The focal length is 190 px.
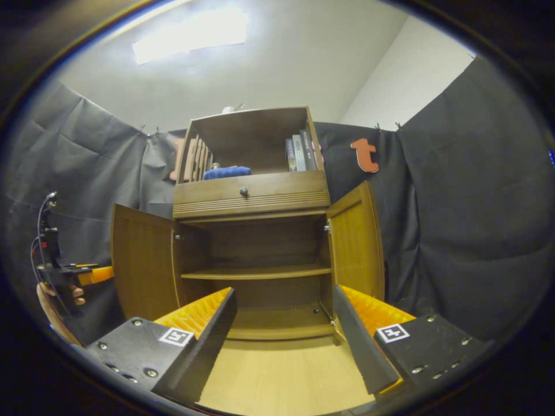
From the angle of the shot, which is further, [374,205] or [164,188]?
[164,188]

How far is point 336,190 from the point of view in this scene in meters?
1.092

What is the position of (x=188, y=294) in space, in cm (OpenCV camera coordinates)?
(-36.2, 39.0, 61.1)

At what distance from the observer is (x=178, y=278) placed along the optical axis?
574mm

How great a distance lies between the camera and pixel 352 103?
2.292 m

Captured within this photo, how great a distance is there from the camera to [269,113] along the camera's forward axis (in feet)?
2.748

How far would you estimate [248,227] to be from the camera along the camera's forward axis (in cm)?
97.5

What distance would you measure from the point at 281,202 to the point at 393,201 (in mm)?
886

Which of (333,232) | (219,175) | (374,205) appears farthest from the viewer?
(219,175)

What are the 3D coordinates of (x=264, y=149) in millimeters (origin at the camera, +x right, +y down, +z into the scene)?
(-84, -427, 1134)

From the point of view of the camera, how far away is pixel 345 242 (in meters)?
0.479

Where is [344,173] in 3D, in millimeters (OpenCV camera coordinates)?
(429, -254, 1123)

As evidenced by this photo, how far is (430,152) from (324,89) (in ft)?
6.407

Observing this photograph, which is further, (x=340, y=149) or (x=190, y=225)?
(x=340, y=149)

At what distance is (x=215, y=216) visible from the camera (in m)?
0.625

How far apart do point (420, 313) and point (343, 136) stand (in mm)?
1576

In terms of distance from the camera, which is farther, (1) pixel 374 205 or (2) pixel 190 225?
(2) pixel 190 225

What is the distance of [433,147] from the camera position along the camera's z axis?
0.876 meters

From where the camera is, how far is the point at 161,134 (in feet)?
3.569

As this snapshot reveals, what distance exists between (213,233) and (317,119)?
9.123 ft

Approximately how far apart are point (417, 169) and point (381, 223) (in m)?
0.568

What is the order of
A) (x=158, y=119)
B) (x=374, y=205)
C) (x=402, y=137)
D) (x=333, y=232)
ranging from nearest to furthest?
(x=374, y=205) → (x=333, y=232) → (x=402, y=137) → (x=158, y=119)

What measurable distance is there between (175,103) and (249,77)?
1.123 m
